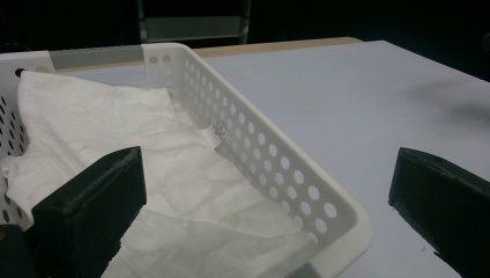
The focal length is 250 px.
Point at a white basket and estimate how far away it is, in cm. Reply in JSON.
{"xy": [281, 170], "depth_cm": 17.6}
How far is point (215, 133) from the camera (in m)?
0.241
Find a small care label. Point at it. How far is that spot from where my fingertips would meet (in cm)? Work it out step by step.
Where the fingertips would meet: pixel (266, 155), depth ~ 11.4 cm
Small care label: pixel (215, 132), depth ~ 24.1 cm
Forward = object depth - fingertip depth = 24.1 - 11.4 = 12.7 cm
Right of the fingertips ~ -3.8 cm
Down from the fingertips ~ -1.4 cm
Straight-line distance = sqrt(forward**2 + right**2 + down**2) = sqrt(12.7**2 + (-3.8)**2 + (-1.4)**2) = 13.3 cm
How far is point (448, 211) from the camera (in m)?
0.068
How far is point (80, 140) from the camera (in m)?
0.210
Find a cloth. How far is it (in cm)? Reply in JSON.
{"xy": [209, 229], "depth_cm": 17.1}
